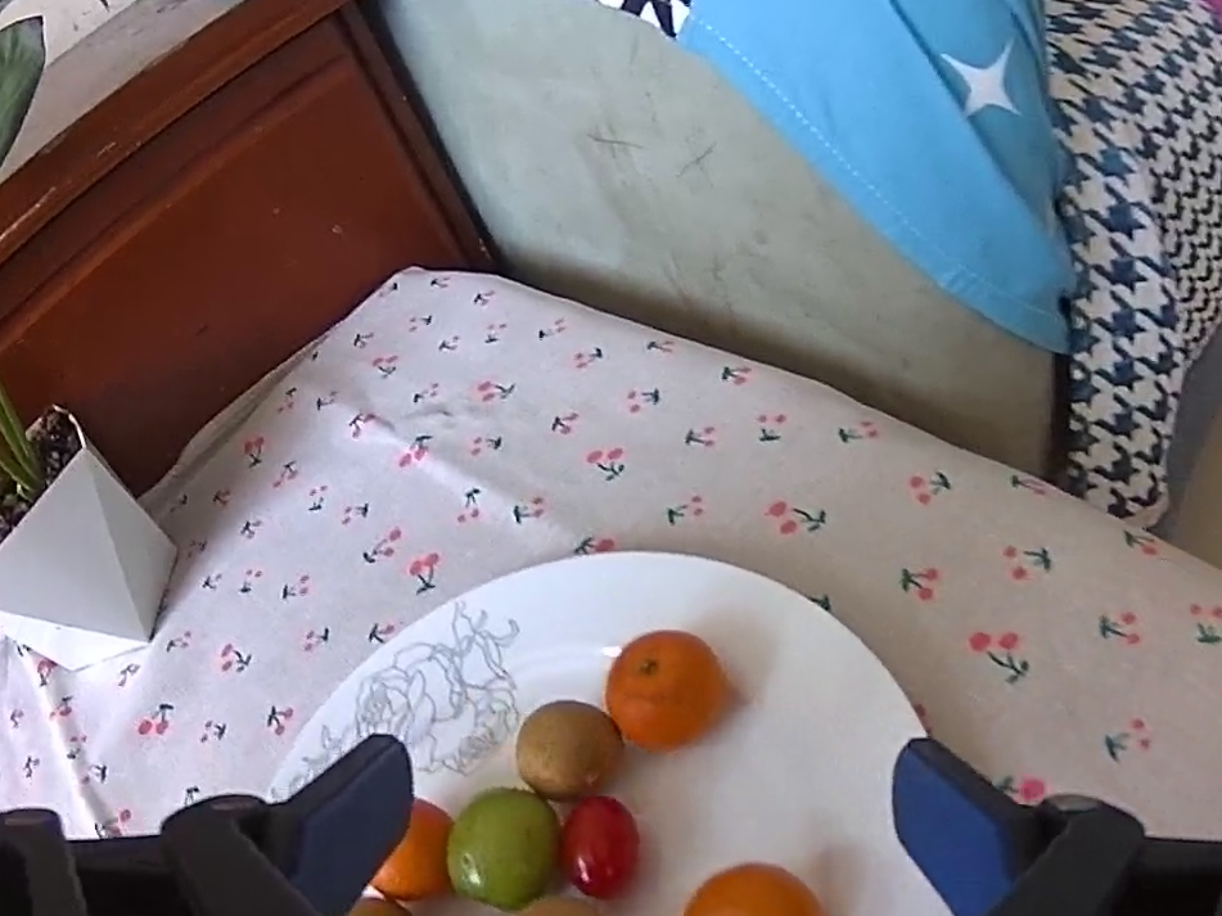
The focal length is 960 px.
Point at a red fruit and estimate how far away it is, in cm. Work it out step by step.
Pixel: (602, 843)
Edge pixels: (559, 847), (639, 847)
Span in pixels = 639 - 559 = 80 px
Physical span ~ 2.0 cm
Depth = focal length * physical span / span in pixels = 960 * 2.0 / 80 = 24.0 cm
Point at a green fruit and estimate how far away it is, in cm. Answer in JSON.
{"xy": [503, 843], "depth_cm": 22.9}
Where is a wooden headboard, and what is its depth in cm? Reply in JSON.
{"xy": [238, 165], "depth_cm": 40.7}
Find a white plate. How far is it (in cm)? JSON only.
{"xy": [788, 785], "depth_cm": 23.7}
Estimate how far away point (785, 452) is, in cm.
31.3
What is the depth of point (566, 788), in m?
0.241
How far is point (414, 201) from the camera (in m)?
0.481
